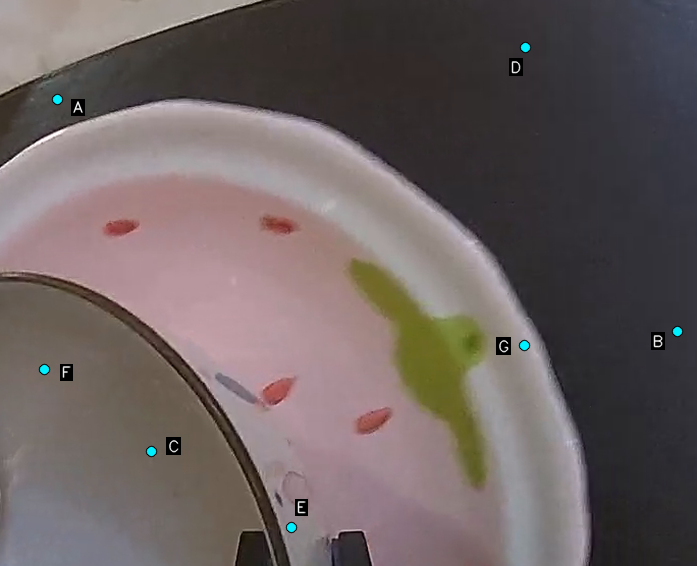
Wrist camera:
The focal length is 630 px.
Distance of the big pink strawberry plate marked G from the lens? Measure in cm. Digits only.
10.7
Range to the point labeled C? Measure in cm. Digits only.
12.5
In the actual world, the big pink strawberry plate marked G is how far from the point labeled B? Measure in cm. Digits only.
5.9
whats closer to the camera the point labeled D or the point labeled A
point labeled D
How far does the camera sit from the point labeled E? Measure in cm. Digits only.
9.2
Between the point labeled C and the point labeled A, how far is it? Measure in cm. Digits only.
14.7
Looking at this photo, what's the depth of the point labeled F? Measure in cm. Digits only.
12.2
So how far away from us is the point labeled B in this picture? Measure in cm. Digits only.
13.9
